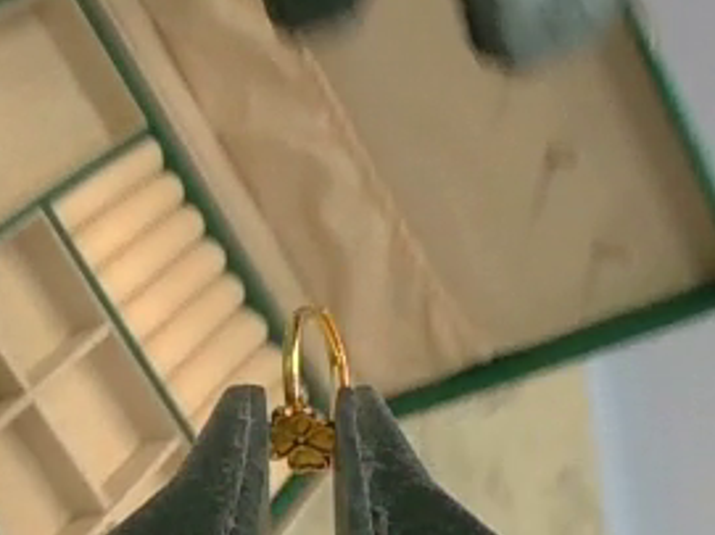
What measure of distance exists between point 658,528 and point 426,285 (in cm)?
37.3

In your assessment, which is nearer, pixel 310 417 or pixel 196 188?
pixel 310 417

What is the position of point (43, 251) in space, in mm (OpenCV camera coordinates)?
(-108, -5, 389)

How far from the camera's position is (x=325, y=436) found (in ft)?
0.405

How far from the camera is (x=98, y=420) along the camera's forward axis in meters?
0.400

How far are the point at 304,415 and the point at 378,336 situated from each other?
35.2 cm

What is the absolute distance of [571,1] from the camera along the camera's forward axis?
0.118 metres

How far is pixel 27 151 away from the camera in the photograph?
40.7 cm

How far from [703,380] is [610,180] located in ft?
1.182

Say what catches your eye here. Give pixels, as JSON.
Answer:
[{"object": "flower charm", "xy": [312, 383]}]

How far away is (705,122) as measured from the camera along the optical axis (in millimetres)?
772

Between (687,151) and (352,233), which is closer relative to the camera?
(687,151)

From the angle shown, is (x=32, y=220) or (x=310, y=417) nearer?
(x=310, y=417)

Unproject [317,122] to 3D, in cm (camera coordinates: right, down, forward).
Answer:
(-1.6, -5.6, 44.4)

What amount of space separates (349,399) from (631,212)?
0.315 metres

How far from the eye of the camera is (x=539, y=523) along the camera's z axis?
0.688 metres

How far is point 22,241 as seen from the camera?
1.273 ft

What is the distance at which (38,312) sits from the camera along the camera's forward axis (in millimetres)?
391
